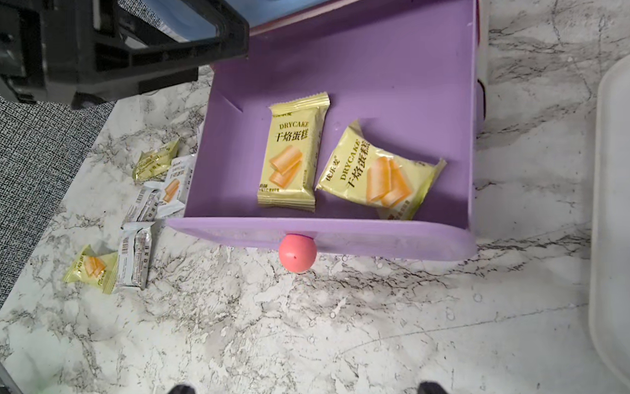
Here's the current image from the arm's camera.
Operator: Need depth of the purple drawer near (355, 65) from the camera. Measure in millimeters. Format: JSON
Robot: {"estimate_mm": 264}
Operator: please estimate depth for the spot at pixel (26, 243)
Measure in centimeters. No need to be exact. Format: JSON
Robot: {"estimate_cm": 63}
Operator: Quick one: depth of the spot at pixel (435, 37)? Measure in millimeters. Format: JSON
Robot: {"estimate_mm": 237}
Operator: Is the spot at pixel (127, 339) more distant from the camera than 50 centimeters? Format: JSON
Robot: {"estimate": false}
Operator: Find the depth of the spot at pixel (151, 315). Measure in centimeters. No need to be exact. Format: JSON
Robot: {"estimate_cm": 38}
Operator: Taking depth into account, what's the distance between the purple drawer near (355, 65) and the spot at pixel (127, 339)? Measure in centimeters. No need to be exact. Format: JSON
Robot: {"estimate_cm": 38}
